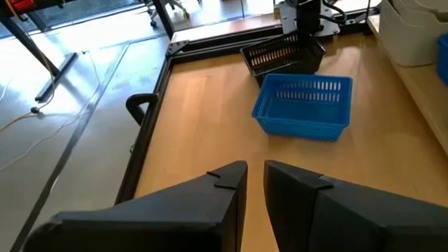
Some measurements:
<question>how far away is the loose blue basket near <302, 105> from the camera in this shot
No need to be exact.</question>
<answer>0.5 m</answer>
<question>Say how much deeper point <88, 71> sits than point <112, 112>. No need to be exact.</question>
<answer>0.7 m</answer>
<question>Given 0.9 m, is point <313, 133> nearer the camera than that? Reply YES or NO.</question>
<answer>YES</answer>
